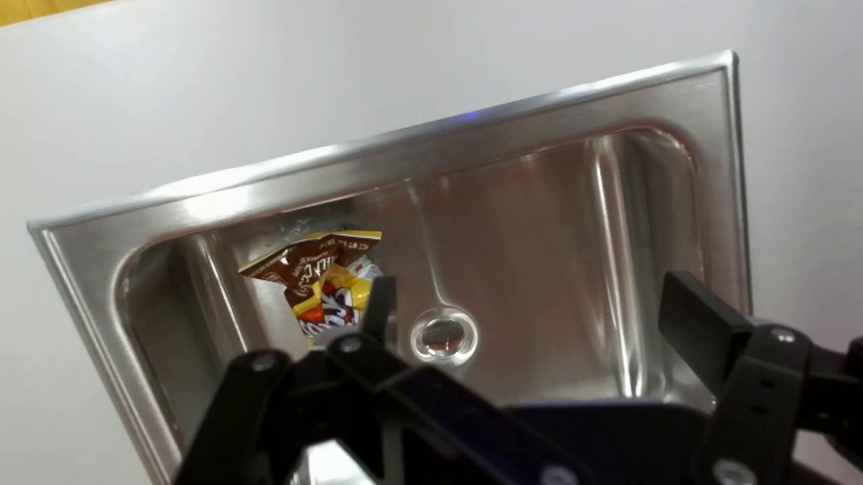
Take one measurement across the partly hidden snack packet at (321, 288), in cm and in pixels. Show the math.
Physical size ~ 7.9 cm
Endpoints: (305, 236), (333, 326)
Size in the image = sqrt((333 - 305)**2 + (326 - 236)**2) = 94 px
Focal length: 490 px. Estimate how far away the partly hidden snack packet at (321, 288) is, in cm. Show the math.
Distance = focal length * physical size / size in the image = 490 * 7.9 / 94 = 41.2 cm
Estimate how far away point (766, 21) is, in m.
0.323
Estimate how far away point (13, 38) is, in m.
0.295
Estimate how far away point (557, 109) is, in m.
0.327
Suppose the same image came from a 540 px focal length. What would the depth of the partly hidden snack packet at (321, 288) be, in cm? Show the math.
Distance = focal length * physical size / size in the image = 540 * 7.9 / 94 = 45.4 cm
